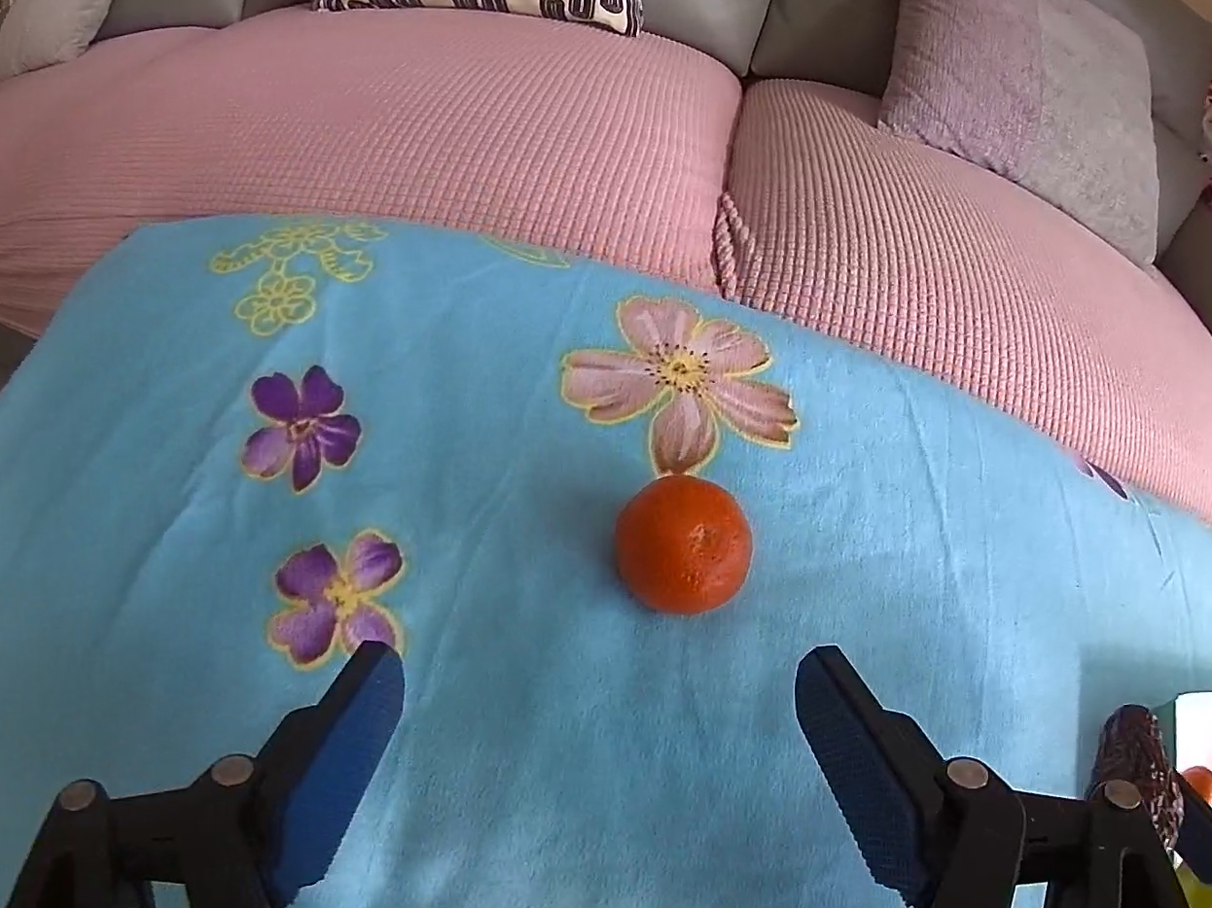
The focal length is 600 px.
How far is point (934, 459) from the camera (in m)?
0.210
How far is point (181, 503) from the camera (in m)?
0.151
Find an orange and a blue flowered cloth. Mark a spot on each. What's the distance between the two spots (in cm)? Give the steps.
Orange: at (684, 540), depth ≈ 14.8 cm
Blue flowered cloth: at (273, 443), depth ≈ 16.8 cm
Difference in the image plane ≈ 12.6 cm
Depth difference = 16.8 − 14.8 = 2.0 cm
Straight-line distance = √(difference in the image plane² + depth difference²) = √(12.6² + 2.0²) = 12.8 cm
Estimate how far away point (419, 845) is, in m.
0.120
